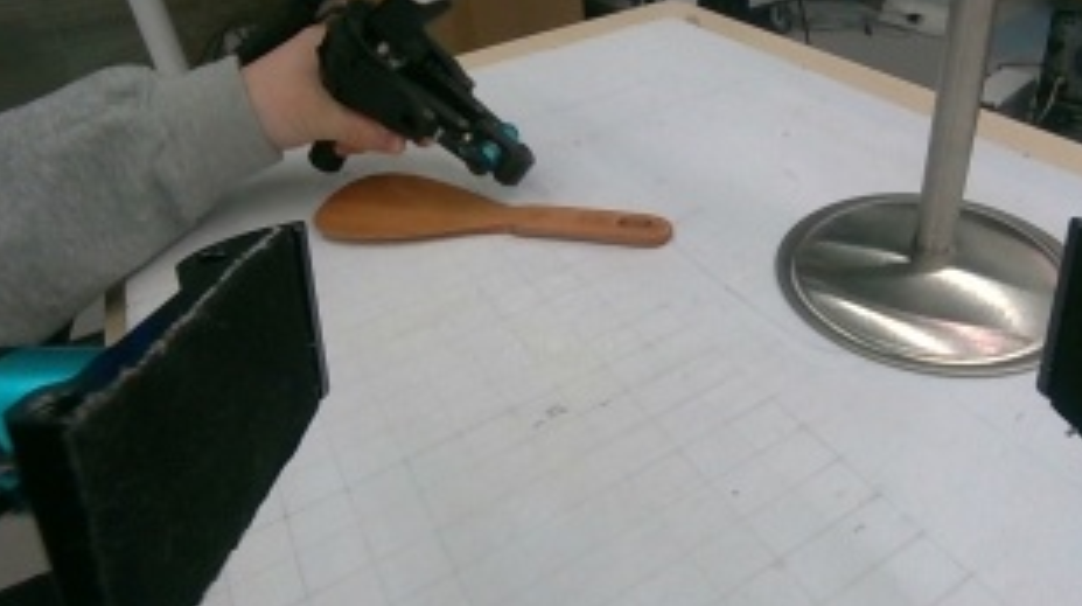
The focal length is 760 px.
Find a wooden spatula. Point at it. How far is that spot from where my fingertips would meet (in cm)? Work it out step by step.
Where the fingertips would meet: pixel (658, 264), depth: about 11.2 cm
Wooden spatula: pixel (390, 208), depth: about 47.0 cm
Ahead = object depth - fingertip depth = 47.0 - 11.2 = 35.8 cm
Right of the fingertips: about -13.7 cm
Down from the fingertips: about -1.3 cm
Total distance = sqrt(ahead^2 + right^2 + down^2) = sqrt(35.8^2 + (-13.7)^2 + (-1.3)^2) = 38.4 cm
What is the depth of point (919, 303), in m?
0.352
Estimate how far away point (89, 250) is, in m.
0.415
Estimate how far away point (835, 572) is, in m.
0.252
